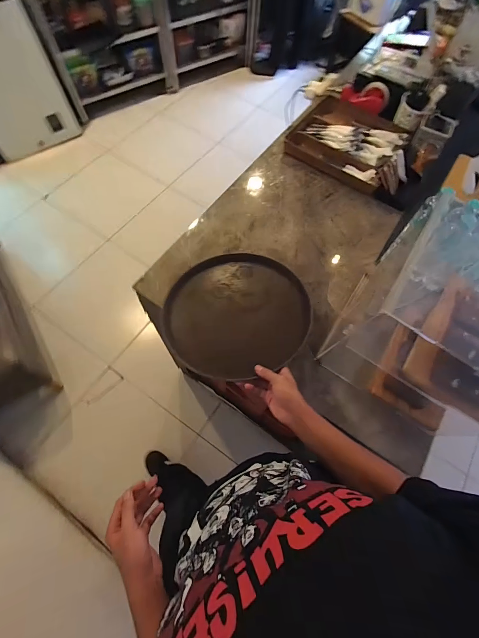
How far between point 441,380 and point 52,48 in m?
2.87

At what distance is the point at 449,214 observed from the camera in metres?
0.68

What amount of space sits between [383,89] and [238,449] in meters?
1.53

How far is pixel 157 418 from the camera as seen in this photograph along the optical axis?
151.9 centimetres

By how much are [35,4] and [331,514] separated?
9.457ft

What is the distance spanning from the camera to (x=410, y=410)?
26.24 inches

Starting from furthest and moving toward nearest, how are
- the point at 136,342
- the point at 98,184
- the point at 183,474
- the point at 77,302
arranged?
the point at 98,184 → the point at 77,302 → the point at 136,342 → the point at 183,474

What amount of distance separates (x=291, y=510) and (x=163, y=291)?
0.62 meters

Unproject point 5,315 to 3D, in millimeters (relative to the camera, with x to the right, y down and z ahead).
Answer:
(-1025, -13, 1297)

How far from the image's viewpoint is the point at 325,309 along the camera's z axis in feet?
2.51

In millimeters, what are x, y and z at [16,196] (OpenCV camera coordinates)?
(-1459, -805, 1939)

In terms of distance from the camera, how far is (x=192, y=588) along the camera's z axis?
0.922ft

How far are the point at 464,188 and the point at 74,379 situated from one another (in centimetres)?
177.6

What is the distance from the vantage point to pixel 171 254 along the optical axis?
2.717 ft

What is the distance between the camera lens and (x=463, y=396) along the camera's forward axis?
0.53m

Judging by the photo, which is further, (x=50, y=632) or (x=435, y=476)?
(x=435, y=476)

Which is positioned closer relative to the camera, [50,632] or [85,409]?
[50,632]

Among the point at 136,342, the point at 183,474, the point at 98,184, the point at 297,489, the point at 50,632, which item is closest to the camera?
the point at 297,489

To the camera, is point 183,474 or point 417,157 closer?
point 417,157

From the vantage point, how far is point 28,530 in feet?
3.03

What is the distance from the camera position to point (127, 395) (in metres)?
1.56

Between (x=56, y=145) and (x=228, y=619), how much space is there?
2.90 metres

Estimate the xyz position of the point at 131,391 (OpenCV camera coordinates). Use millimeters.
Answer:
(-572, 387, 1568)
